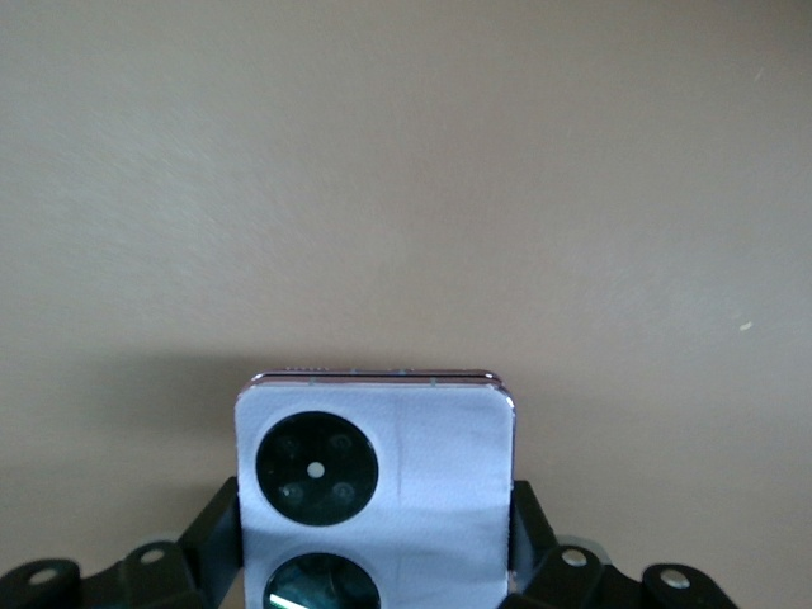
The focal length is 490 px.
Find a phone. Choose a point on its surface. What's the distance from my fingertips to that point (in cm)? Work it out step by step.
Where the fingertips would meet: pixel (379, 495), depth ~ 16.4 cm
Phone: pixel (376, 475), depth ~ 13.5 cm
Ahead = object depth - fingertip depth = 13.5 - 16.4 = -2.9 cm
Right of the fingertips ~ 0.1 cm
Down from the fingertips ~ -1.7 cm
Straight-line distance = sqrt(ahead**2 + right**2 + down**2) = sqrt((-2.9)**2 + 0.1**2 + (-1.7)**2) = 3.4 cm
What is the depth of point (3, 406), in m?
0.172
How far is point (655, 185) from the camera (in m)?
0.238
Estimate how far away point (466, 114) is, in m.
0.212
